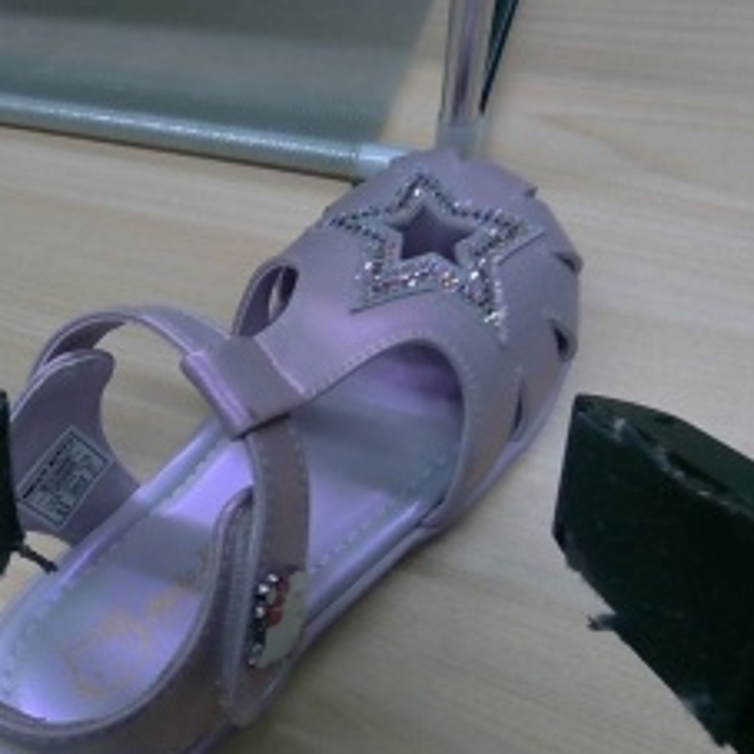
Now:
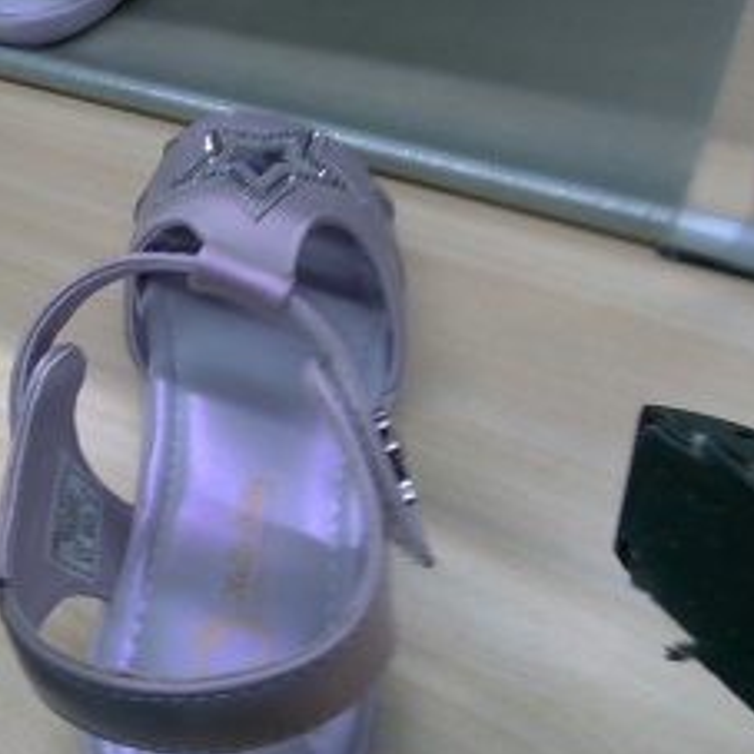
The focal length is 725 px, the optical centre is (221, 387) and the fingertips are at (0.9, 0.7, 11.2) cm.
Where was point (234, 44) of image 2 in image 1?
out of view
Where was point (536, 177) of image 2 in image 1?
[241, 130]
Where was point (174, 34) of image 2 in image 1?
out of view
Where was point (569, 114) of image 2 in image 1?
[288, 57]
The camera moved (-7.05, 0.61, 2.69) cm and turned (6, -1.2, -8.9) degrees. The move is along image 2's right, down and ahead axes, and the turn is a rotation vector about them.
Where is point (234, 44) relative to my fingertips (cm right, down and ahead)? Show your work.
Same point in image 1: out of view, so can't triangulate
Depth by eye ≈ 28.7 cm
Right of the camera = (x - centre x) × depth / focal length = (234 - 221) × 28.7 / 725 = 0.5 cm
Down from the camera = (y - centre y) × depth / focal length = (44 - 387) × 28.7 / 725 = -13.6 cm
Offset = (right, down, depth) - fingertips = (0.5, -13.6, 28.7) - (0.9, 0.7, 11.2) = (-0.4, -14.3, 17.5) cm
Would the fingertips close on that exact spot? no
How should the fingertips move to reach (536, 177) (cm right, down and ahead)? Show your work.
Same point in image 1: (241, 130)
Lens distortion: small
Without the rotation = (241, 130) rotated by (-6, 1.2, 8.9) degrees = (288, 219)
Shift in x = 288 - 536 = -248 px
Pixels from centre = 288 - 221 = 67 px
Depth = (focal length × move right - pixels from centre × move ahead) / shift = (725 × (-7.05) - 67 × 2.69) / (-248) = (-5111.25 - 180.23) / (-248) = -5291.48 / (-248) = 21.3 cm
Right of the camera = (x - centre x) × depth / focal length = (536 - 221) × 21.3 / 725 = 9.3 cm
Down from the camera = (y - centre y) × depth / focal length = (177 - 387) × 21.3 / 725 = -6.2 cm
Offset = (right, down, depth) - fingertips = (9.3, -6.2, 21.3) - (0.9, 0.7, 11.2) = (8.4, -6.9, 10.1) cm
Would the fingertips close on that exact spot? no
